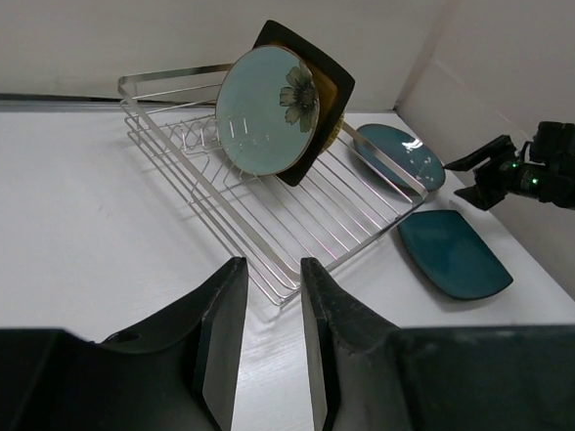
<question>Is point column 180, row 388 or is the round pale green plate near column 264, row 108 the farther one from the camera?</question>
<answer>the round pale green plate near column 264, row 108</answer>
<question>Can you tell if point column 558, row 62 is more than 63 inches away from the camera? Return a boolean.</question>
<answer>false</answer>
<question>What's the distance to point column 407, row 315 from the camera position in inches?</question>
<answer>about 21.8 inches</answer>
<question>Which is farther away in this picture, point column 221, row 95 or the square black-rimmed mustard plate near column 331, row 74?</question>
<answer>point column 221, row 95</answer>
